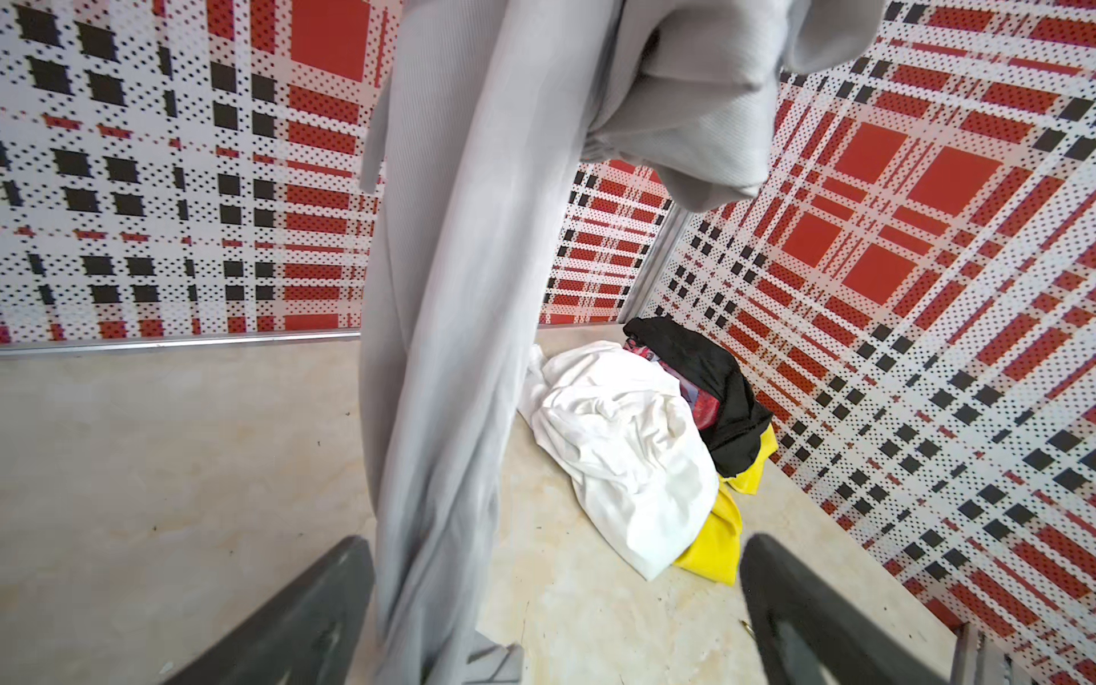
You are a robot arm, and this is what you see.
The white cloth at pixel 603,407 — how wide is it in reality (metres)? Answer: 0.165 m
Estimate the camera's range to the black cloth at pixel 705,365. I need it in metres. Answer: 0.583 m
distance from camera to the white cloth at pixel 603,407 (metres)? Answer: 0.465 m
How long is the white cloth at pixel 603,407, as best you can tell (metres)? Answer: 0.277 m
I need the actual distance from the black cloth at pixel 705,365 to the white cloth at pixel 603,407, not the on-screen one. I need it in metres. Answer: 0.211 m
